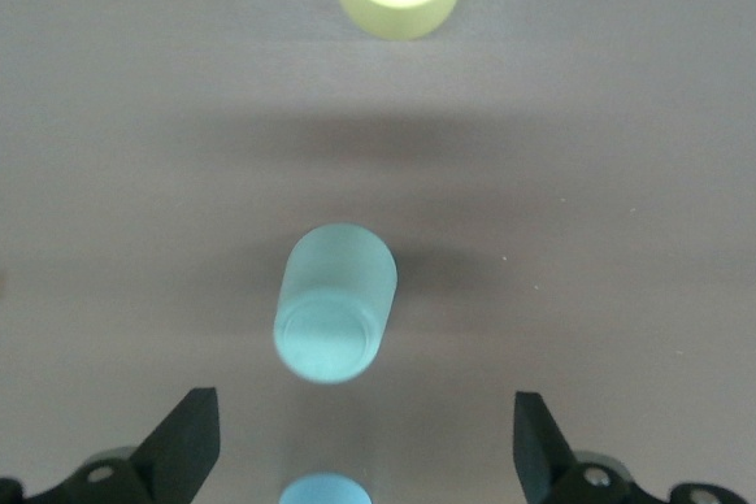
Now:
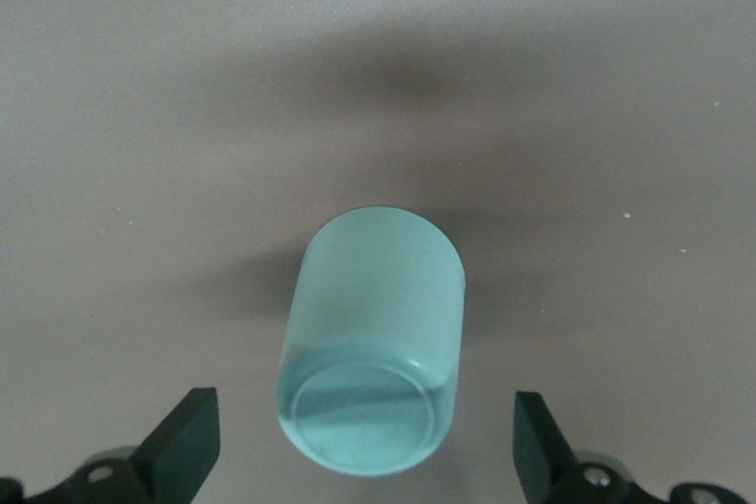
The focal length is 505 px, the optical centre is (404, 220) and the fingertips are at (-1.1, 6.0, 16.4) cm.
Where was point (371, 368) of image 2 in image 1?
[335, 307]
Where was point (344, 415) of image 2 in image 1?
[315, 335]
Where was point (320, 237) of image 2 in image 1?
[303, 240]
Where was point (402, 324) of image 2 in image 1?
[355, 285]
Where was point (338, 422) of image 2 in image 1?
[310, 339]
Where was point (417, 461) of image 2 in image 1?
[357, 372]
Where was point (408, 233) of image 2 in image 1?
[365, 241]
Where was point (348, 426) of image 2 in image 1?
[316, 342]
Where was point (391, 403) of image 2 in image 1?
[344, 331]
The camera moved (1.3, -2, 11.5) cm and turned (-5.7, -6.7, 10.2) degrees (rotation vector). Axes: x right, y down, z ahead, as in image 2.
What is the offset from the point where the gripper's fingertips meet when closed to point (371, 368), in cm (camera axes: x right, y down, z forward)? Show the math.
Match in image 1: (335, 307)
Lens distortion: small
With the camera's turn undone = (335, 307) rotated by (5.7, 6.7, -10.2) degrees = (406, 261)
Shift in y = 261 - 368 = -107 px
Pixels from centre = 261 - 220 = 41 px
Depth = (focal length * move down - pixels from centre * move ahead) / shift = (505 * (-2) - 41 * 11.5) / (-107) = (-1010 - 471.5) / (-107) = -1481.5 / (-107) = 13.8 cm
Right of the camera = (x - centre x) * depth / focal length = (371 - 404) * 13.8 / 505 = -0.9 cm
Down from the camera = (y - centre y) * depth / focal length = (368 - 220) * 13.8 / 505 = 4.0 cm
Offset = (right, down, depth) - fingertips = (-0.9, 4.0, 13.8) - (-1.1, 6.0, 16.4) = (0.2, -2.0, -2.6) cm
Would closing now pinch that exact spot? no
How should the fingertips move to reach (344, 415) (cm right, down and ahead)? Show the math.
Match in image 1: (315, 335)
Lens distortion: small
With the camera's turn undone = (315, 335) rotated by (5.7, 6.7, -10.2) degrees = (392, 291)
Shift in y = 291 - 415 = -124 px
Pixels from centre = 291 - 220 = 71 px
Depth = (focal length * move down - pixels from centre * move ahead) / shift = (505 * (-2) - 71 * 11.5) / (-124) = (-1010 - 816.5) / (-124) = -1826.5 / (-124) = 14.7 cm
Right of the camera = (x - centre x) * depth / focal length = (344 - 404) * 14.7 / 505 = -1.7 cm
Down from the camera = (y - centre y) * depth / focal length = (415 - 220) * 14.7 / 505 = 5.7 cm
Offset = (right, down, depth) - fingertips = (-1.7, 5.7, 14.7) - (-1.1, 6.0, 16.4) = (-0.6, -0.3, -1.7) cm
Would closing now pinch that exact spot? yes
